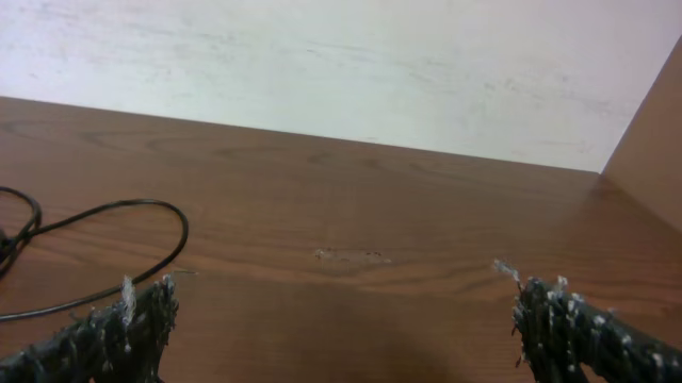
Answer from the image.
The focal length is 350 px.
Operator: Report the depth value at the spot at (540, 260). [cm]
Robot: The spot at (540, 260) sits 40.6cm from the camera.
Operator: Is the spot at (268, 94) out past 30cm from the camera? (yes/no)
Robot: yes
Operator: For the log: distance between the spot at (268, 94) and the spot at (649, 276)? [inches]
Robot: Measured point to point, the spot at (268, 94) and the spot at (649, 276) are 23.0in apart.
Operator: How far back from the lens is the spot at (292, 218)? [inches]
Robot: The spot at (292, 218) has a depth from the camera of 15.9in.
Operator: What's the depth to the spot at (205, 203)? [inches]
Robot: From the lens, the spot at (205, 203) is about 15.9in away.
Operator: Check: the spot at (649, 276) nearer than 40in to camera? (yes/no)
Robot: yes
